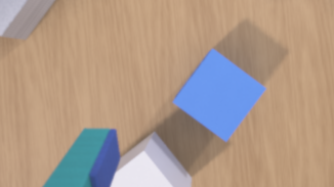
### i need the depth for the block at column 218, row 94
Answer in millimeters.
188 mm.

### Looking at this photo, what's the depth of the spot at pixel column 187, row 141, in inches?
9.4 in.

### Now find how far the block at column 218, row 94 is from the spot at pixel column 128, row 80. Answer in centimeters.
8.3 cm.

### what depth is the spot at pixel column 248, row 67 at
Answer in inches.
9.0 in.

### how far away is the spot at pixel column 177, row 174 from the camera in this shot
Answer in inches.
8.5 in.

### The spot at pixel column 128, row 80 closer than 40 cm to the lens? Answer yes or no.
Yes.

